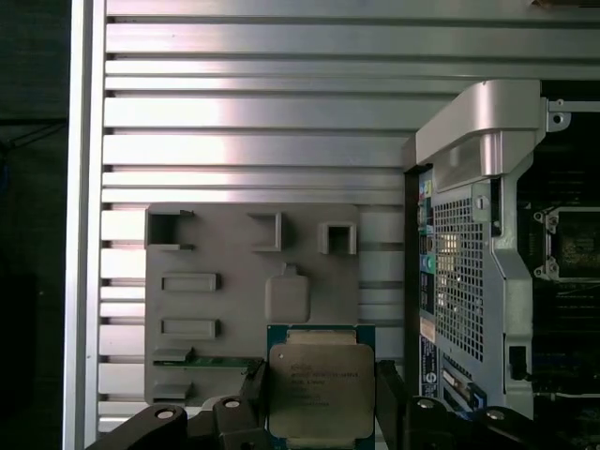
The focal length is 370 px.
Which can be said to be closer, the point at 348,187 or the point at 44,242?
the point at 348,187

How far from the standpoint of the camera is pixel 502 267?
0.728ft

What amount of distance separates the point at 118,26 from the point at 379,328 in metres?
0.42

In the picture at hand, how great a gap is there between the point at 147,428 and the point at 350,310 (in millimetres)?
301

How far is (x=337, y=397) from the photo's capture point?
14.9 centimetres

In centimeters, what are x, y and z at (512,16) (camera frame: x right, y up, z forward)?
(22.9, 22.7, 39.4)

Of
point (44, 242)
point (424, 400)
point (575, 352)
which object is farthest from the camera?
point (44, 242)

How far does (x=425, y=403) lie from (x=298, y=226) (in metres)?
0.28

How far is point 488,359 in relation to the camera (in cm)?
23.4

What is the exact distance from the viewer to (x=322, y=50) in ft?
1.29

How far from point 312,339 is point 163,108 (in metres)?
0.33

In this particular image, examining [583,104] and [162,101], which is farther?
[162,101]

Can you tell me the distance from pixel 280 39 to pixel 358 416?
1.218 ft

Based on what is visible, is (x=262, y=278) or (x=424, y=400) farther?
(x=262, y=278)

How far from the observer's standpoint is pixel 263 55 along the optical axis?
392 millimetres

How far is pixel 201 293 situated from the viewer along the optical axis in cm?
37.8

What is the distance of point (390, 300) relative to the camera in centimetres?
38.6

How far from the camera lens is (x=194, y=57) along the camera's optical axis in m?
0.39

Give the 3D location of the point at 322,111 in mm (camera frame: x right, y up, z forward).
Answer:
(25, 124, 390)

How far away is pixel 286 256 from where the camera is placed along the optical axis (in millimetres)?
380

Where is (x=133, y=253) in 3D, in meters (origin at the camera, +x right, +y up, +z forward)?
(-0.172, -0.026, 0.387)

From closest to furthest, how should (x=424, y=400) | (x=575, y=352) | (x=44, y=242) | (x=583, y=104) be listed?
(x=424, y=400)
(x=583, y=104)
(x=575, y=352)
(x=44, y=242)

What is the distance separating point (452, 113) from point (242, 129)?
21.5 cm
